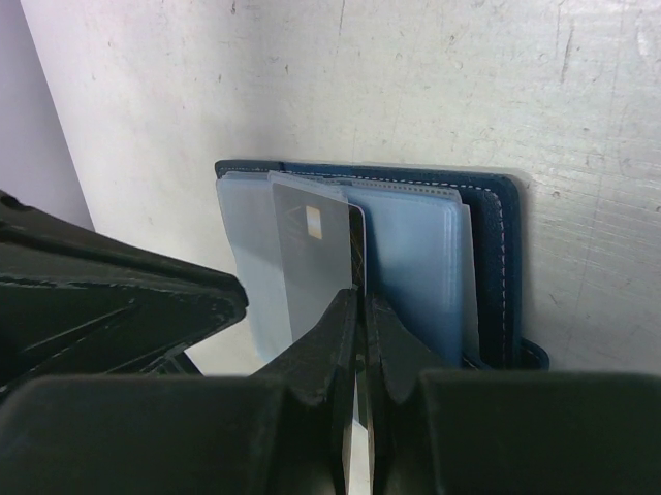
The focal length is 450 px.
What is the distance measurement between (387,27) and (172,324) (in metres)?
0.121

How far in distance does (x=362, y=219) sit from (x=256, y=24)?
8.6cm

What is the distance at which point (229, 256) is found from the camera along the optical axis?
0.856 feet

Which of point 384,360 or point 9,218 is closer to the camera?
point 384,360

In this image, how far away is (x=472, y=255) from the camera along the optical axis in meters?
0.110

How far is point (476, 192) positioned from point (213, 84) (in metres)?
0.148

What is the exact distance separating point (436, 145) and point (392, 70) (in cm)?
2.4

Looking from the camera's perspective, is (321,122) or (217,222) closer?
(321,122)

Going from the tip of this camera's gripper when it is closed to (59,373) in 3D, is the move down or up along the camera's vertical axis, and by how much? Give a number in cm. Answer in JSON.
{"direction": "down", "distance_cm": 2.4}

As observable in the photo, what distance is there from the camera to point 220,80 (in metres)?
0.200

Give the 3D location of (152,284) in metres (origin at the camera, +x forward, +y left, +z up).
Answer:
(0.155, 0.059, -0.012)

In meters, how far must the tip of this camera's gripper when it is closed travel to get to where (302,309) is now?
0.045

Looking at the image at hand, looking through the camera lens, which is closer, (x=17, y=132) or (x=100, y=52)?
(x=100, y=52)

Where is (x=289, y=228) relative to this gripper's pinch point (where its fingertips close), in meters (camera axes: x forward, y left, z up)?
(0.026, 0.025, 0.025)

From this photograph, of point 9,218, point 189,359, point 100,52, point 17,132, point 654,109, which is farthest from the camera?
point 17,132

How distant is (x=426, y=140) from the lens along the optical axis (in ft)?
0.386

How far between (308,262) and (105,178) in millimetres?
369

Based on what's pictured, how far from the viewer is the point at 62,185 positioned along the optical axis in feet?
2.061

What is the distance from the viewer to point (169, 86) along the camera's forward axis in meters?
0.250

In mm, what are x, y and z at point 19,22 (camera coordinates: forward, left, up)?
(545, 358, 261)

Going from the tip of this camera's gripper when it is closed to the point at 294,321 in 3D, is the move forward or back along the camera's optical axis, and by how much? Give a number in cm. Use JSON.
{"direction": "forward", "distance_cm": 4.7}

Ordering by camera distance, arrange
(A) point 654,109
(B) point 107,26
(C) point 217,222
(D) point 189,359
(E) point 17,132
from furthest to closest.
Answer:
(E) point 17,132 → (D) point 189,359 → (B) point 107,26 → (C) point 217,222 → (A) point 654,109

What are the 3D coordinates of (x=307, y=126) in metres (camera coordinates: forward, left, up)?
(0.159, 0.008, 0.043)

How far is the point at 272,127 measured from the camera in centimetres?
17.8

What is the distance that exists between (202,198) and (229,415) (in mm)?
243

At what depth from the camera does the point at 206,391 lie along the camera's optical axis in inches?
1.34

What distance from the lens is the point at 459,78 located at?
10.3cm
